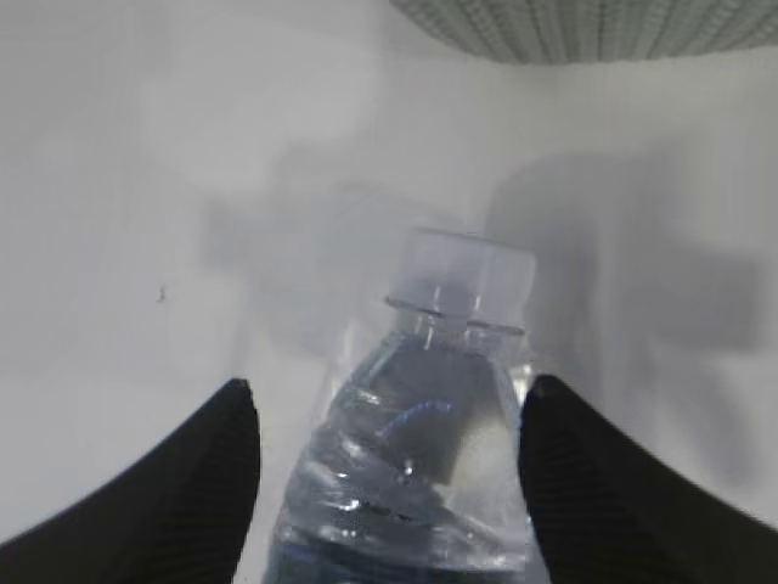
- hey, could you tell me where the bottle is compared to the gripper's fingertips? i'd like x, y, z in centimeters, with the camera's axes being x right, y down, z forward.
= 1.3, 2.2, 3.1
